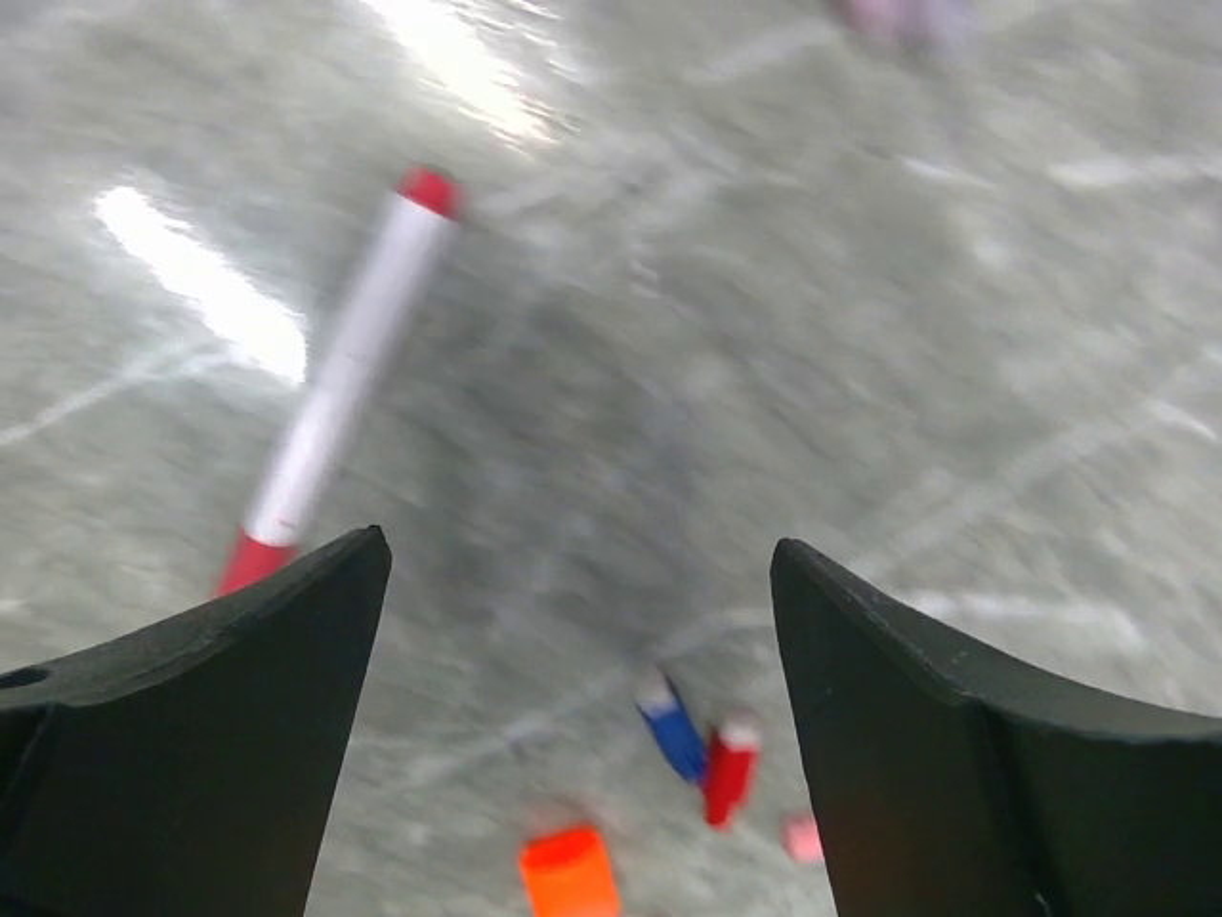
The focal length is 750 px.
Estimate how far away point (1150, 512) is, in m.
0.24
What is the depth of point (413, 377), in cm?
18.0
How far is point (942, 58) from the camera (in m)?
0.18
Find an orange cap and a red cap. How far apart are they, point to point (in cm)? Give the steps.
Orange cap: pixel (566, 868), depth: about 22.9 cm
Red cap: pixel (422, 186), depth: about 16.6 cm
Offset in the image plane: about 18.8 cm
Depth offset = 22.9 - 16.6 = 6.3 cm
Distance = sqrt(offset in the image plane^2 + depth offset^2) = sqrt(18.8^2 + 6.3^2) = 19.8 cm
